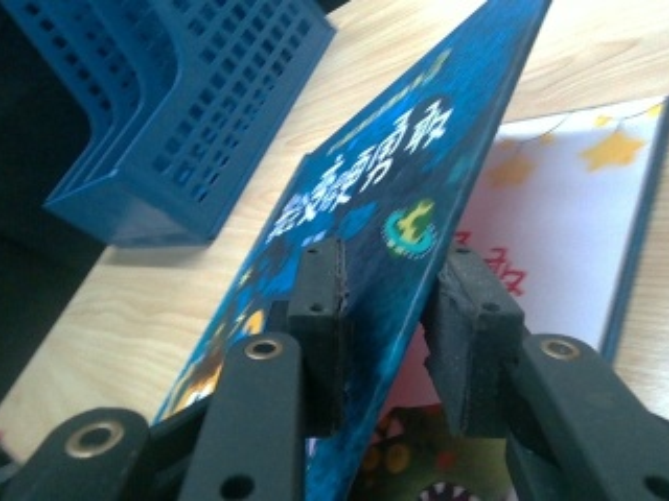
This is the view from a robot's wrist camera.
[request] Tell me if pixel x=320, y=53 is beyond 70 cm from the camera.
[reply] no
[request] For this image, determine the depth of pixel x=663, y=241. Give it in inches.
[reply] It's roughly 5.3 in from the lens.
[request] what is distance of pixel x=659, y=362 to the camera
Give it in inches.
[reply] It's roughly 4.7 in from the lens.
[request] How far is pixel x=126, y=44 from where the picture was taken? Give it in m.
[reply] I'd estimate 0.403 m.
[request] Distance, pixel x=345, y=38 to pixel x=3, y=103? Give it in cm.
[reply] About 106.6 cm apart.
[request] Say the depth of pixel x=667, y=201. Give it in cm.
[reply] Roughly 14.1 cm from the viewpoint.
